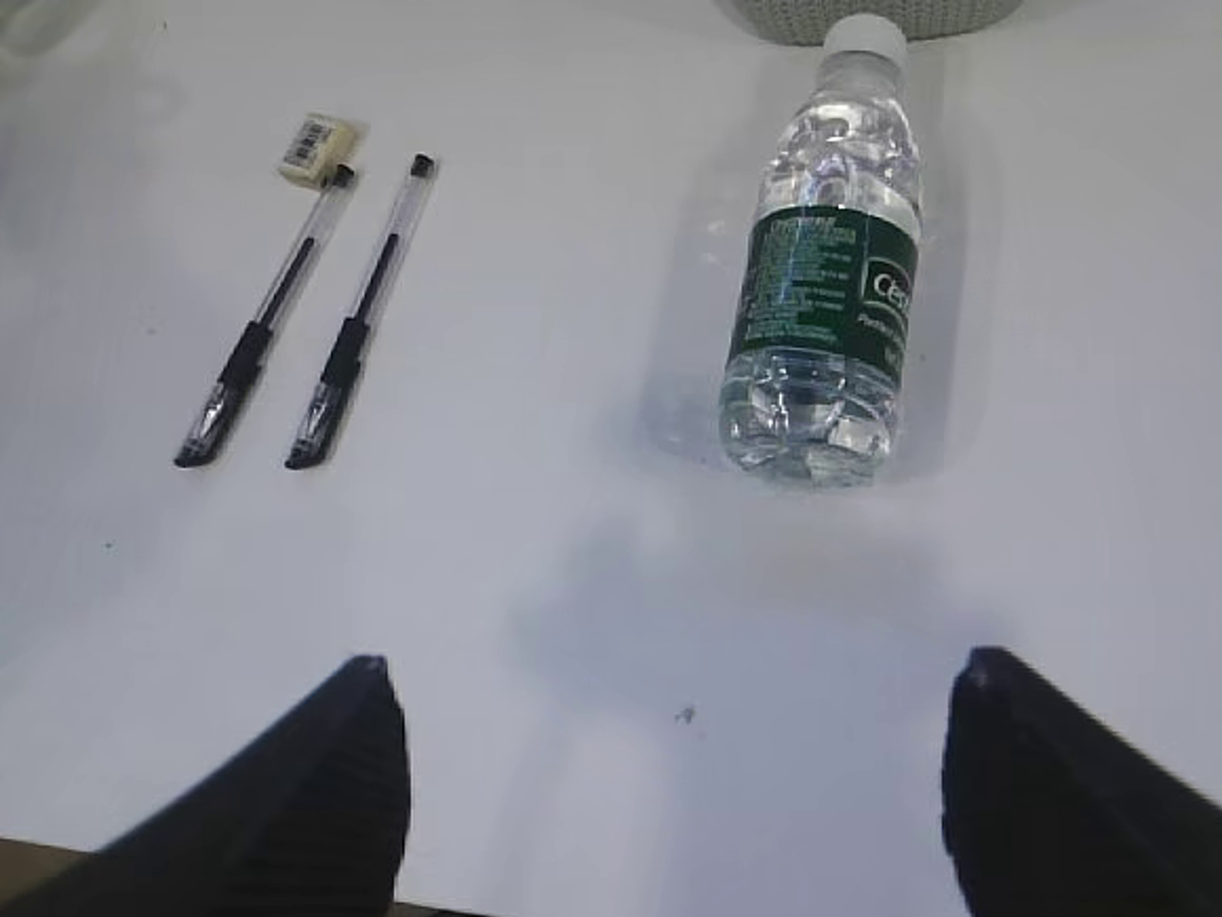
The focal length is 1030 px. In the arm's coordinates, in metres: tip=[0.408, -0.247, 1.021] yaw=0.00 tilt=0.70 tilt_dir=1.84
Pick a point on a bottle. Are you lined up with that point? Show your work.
Bottle: pixel (826, 296)
Going straight down, the gripper lands at: (811, 709)
Error right in the image ≈ 0.014 m
Error up in the image ≈ 0.130 m
Image right, in the arm's axes = (cos(yaw), sin(yaw)) = (cos(0.00), sin(0.00)) = (1.000, 0.000)
Image up, in the arm's axes = (-sin(yaw), cos(yaw)) = (0.000, 1.000)
Move = error right · image right + error up · image up = 0.014 · (1.000, 0.000) + 0.130 · (0.000, 1.000) = (0.014, 0.130) m
New position = tip + move = (0.408, -0.247) + (0.014, 0.130) = (0.422, -0.117) m
Length of the move = √(0.014² + 0.130²) = 0.131 m
Lined up (within 0.02 m)? 0.131 ≥ 0.02, so no
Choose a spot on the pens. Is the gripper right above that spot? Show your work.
Pens: pixel (264, 317)
Going straight down, the gripper lands at: (811, 709)
Error right in the image ≈ -0.229 m
Error up in the image ≈ 0.170 m
Image right, in the arm's axes = (cos(yaw), sin(yaw)) = (cos(0.00), sin(0.00)) = (1.000, 0.000)
Image up, in the arm's axes = (-sin(yaw), cos(yaw)) = (0.000, 1.000)
Move = error right · image right + error up · image up = -0.229 · (1.000, 0.000) + 0.170 · (0.000, 1.000) = (-0.229, 0.170) m
New position = tip + move = (0.408, -0.247) + (-0.229, 0.170) = (0.179, -0.077) m
Length of the move = √((-0.229)² + 0.170²) = 0.285 m
Lined up (within 0.02 m)? 0.285 ≥ 0.02, so no
